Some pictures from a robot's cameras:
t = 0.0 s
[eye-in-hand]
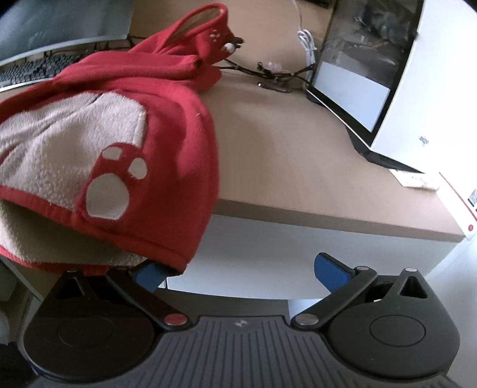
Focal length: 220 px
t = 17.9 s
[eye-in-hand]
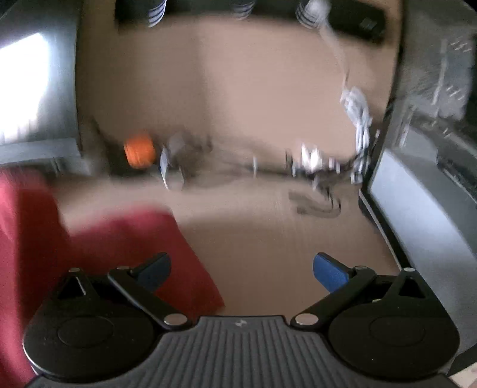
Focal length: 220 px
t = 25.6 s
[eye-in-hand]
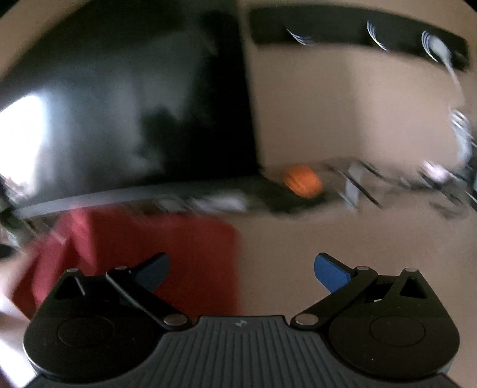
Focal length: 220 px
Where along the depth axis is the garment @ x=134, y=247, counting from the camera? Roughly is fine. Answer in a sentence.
The depth is 8 in.
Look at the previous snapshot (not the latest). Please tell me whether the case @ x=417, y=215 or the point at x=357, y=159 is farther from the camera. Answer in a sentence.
The point at x=357, y=159 is further away.
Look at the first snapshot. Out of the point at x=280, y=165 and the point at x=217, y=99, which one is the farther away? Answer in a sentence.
I'd go with the point at x=217, y=99.
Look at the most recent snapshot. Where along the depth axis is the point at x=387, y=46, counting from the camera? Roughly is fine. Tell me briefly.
Somewhere near 10 in.
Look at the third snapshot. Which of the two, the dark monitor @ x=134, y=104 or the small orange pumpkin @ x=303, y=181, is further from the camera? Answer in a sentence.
The small orange pumpkin sits farther back.
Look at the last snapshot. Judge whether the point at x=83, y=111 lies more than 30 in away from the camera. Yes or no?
no
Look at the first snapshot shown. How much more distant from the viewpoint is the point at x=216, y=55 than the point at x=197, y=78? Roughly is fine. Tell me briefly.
Looks like 4 in.
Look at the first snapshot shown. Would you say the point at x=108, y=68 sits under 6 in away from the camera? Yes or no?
no
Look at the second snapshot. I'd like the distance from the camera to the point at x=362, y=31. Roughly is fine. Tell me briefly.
Depth: 10 in.
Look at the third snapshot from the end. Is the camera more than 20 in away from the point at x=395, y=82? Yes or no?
no
